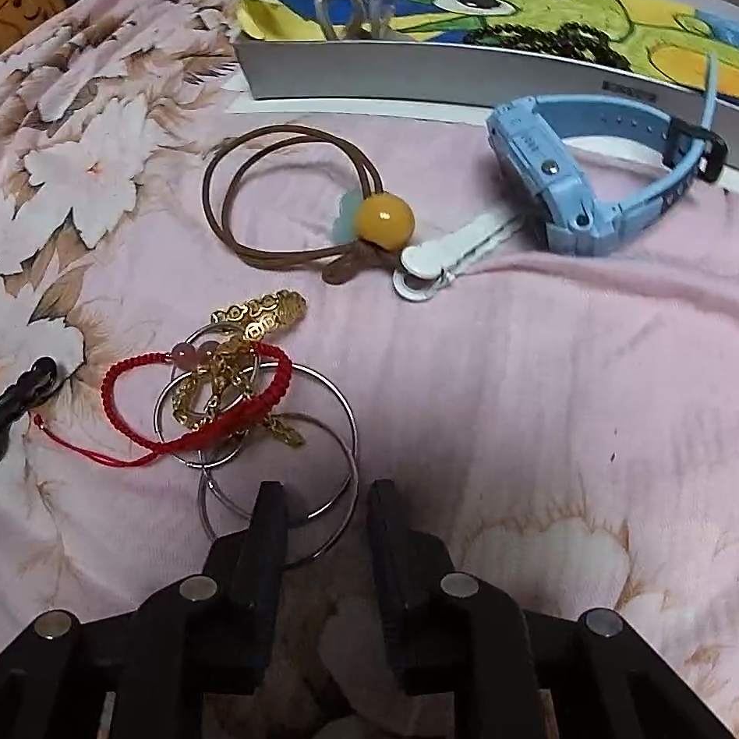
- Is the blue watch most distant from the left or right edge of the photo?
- Left
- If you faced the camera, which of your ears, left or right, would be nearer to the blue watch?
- Left
